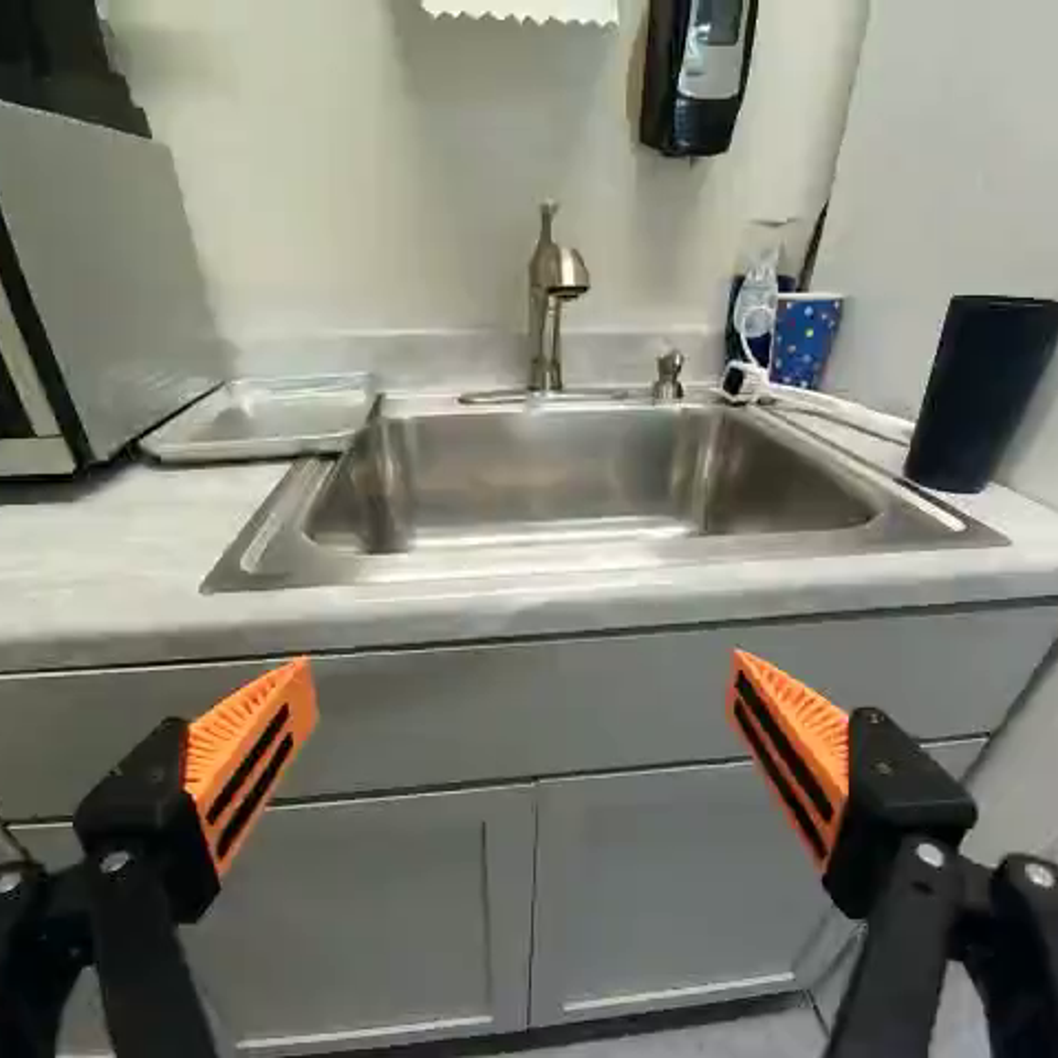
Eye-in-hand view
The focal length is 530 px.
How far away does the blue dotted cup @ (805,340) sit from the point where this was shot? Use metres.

0.738

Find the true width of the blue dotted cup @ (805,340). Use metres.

0.079

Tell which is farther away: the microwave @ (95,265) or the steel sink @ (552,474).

steel sink

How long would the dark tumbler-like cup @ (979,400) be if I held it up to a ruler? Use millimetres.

170

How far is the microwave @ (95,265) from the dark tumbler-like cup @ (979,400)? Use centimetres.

83.6

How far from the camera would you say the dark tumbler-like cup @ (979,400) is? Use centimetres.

46.0

